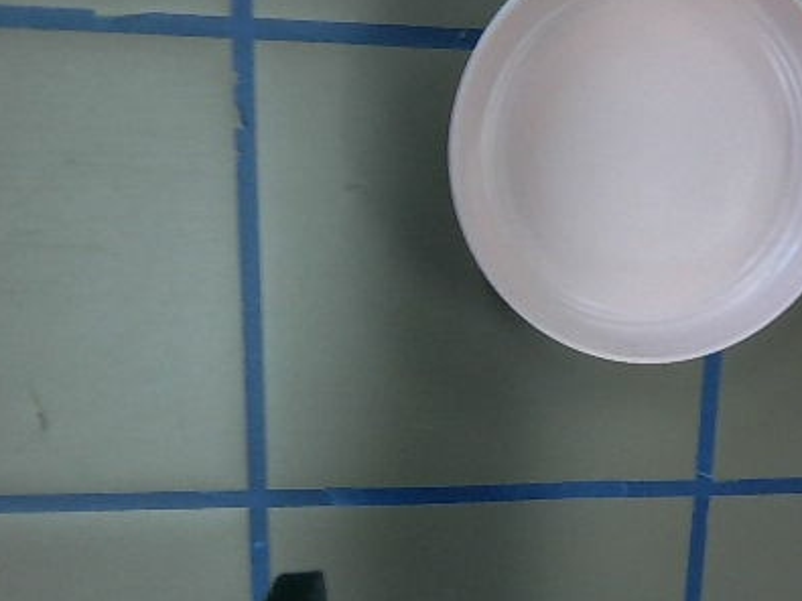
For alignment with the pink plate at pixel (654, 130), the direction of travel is right.
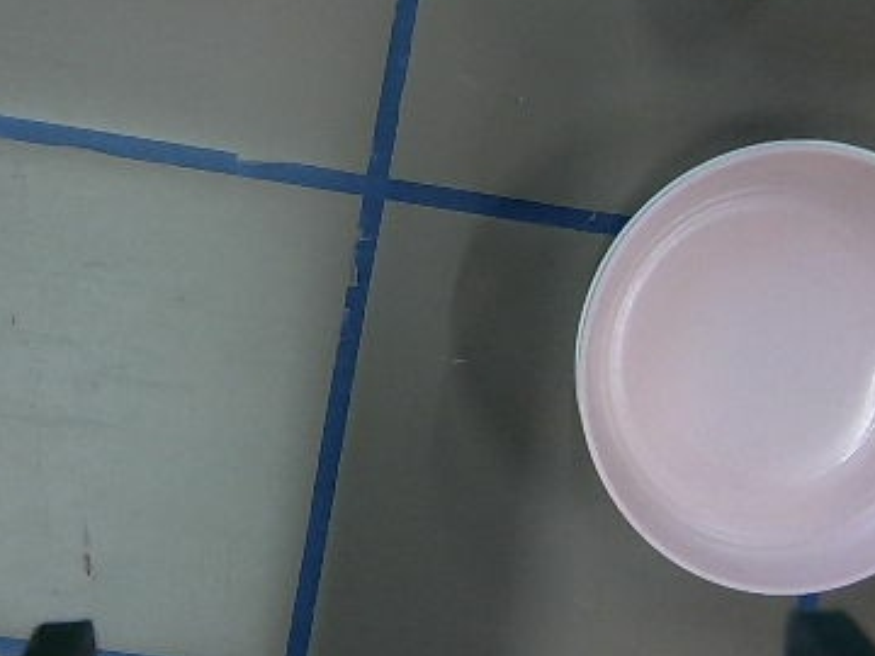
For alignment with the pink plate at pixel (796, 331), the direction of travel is right.
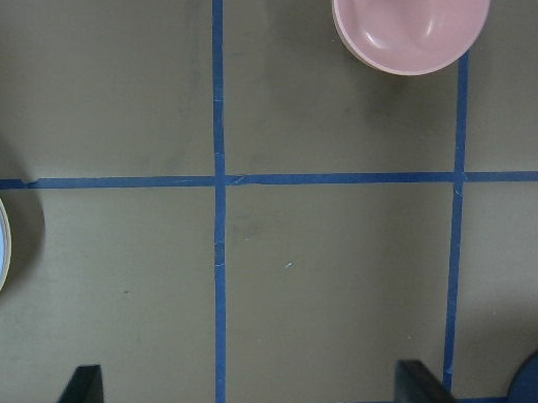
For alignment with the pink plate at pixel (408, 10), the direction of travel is right.
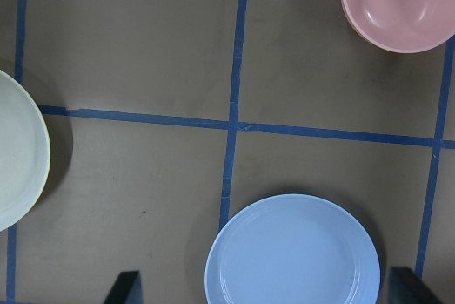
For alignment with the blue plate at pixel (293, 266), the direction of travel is right.
